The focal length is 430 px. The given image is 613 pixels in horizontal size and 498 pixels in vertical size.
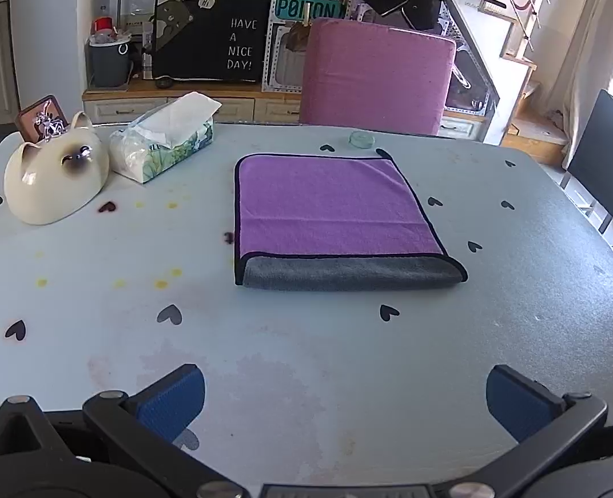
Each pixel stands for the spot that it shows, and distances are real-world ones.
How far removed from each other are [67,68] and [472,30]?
2.244 m

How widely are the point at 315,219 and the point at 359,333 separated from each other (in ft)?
0.661

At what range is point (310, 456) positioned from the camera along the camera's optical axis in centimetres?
35.8

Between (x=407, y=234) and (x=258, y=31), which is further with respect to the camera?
(x=258, y=31)

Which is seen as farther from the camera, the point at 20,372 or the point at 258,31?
the point at 258,31

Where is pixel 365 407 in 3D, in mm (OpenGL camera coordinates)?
(57, -158, -402)

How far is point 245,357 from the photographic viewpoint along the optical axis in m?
0.432

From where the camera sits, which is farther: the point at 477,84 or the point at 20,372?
the point at 477,84

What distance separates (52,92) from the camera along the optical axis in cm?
199.5

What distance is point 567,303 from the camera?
55.2cm

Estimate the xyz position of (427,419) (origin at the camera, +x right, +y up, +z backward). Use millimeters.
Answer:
(121, -174, -397)

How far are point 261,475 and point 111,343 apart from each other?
0.694 feet

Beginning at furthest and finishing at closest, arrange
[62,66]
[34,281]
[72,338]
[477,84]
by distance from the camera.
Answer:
[477,84], [62,66], [34,281], [72,338]

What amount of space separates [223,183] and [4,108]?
228.3cm

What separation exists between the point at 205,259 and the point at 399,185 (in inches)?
14.15

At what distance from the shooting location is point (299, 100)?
226.1cm

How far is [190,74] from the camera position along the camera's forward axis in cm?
216.1

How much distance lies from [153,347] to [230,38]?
204.9cm

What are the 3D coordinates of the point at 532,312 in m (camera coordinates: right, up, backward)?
(0.312, -0.087, -0.529)

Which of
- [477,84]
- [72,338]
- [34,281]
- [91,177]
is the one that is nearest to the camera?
[72,338]

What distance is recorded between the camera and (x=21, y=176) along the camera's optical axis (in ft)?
1.602

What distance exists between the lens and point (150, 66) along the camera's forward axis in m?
2.118

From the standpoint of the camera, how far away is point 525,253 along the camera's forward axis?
0.630m
